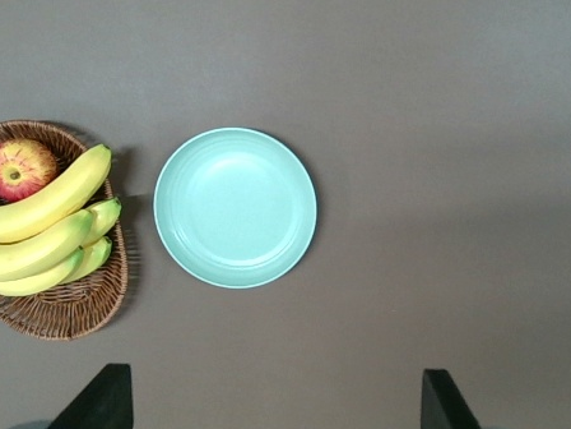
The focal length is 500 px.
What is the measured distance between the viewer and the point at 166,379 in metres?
0.688

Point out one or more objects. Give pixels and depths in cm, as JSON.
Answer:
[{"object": "brown wicker basket", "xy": [63, 319], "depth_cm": 65.7}]

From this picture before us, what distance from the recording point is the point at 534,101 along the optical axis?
1.876 ft

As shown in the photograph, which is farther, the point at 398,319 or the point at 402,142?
the point at 398,319

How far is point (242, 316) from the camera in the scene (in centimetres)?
65.7

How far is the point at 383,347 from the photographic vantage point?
0.651 meters

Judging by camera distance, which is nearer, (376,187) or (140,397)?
(376,187)

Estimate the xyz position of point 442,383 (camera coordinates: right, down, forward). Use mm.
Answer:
(44, 47, 135)

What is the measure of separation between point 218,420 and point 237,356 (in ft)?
0.337

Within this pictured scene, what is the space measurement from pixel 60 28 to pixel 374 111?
1.268 feet

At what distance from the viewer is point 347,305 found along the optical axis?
25.31 inches

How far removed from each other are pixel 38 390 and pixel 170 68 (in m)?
0.483

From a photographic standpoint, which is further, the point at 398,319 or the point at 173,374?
the point at 173,374

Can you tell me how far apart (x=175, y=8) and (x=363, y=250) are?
370 millimetres

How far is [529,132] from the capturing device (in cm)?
58.0

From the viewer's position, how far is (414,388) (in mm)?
660

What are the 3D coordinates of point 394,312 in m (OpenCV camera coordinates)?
(0.142, 0.127, 0.640)

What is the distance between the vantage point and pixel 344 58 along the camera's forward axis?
1.897 ft
